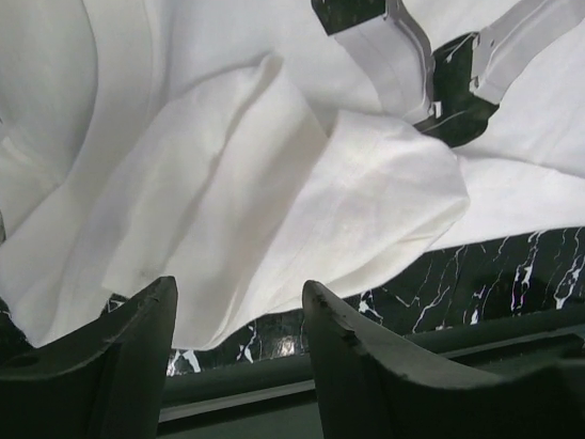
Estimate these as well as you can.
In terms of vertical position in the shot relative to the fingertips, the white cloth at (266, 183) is further up.
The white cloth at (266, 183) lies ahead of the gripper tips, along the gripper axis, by 57 mm.
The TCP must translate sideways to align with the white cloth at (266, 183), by 11 mm right.
